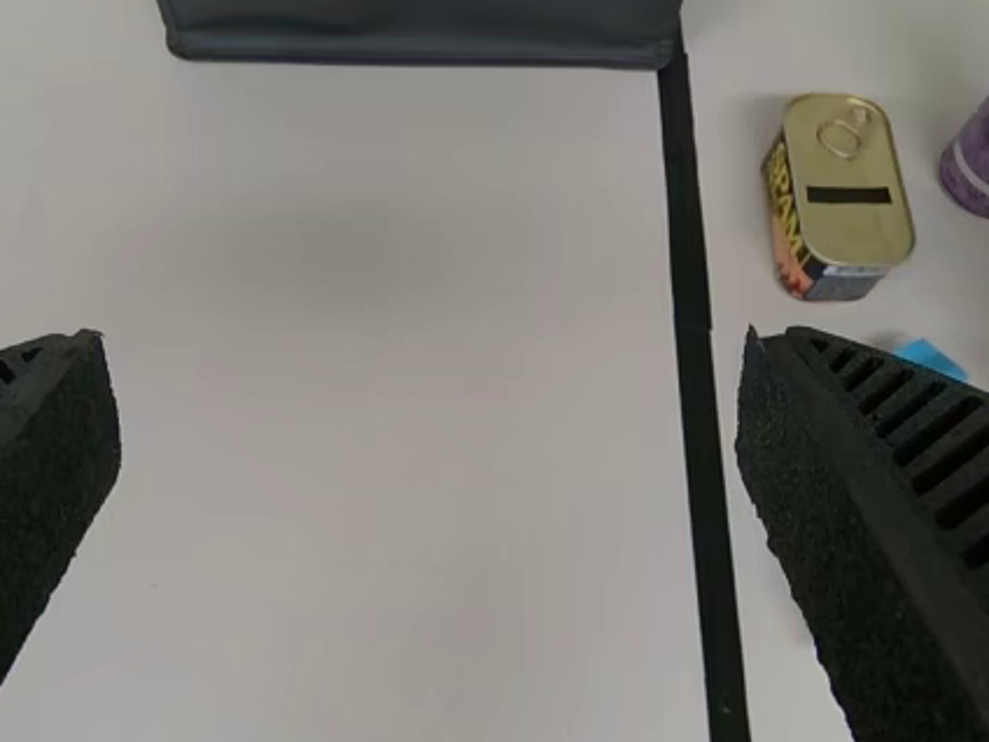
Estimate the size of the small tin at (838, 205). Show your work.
Physical size ≈ 10.9 cm
Edges: (824, 95), (851, 299)
Size in pixels = √((851 − 824)² + (299 − 95)²) = 206 px
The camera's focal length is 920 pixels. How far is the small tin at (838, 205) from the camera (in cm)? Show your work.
Depth = focal length × physical size ÷ size in pixels = 920 × 10.9 ÷ 206 = 48.7 cm
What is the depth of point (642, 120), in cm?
52.9
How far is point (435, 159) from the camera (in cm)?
51.5
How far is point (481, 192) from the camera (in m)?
0.51
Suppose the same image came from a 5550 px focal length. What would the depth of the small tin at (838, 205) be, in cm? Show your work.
Depth = focal length × physical size ÷ size in pixels = 5550 × 10.9 ÷ 206 = 293.7 cm
